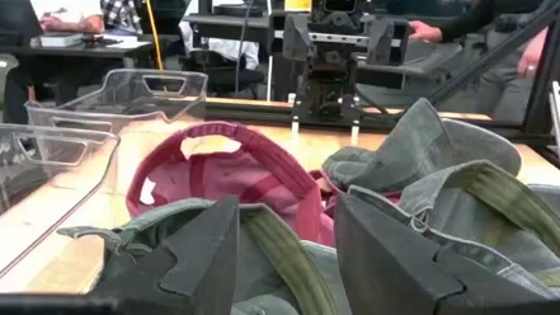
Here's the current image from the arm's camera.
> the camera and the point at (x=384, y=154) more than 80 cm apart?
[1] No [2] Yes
1
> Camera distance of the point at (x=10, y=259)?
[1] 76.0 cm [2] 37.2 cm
2
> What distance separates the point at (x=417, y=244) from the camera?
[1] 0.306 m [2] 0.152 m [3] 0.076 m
3
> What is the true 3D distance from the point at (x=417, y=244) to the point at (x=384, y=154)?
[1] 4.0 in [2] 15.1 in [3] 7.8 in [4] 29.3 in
2
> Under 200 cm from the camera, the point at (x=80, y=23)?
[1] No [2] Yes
1
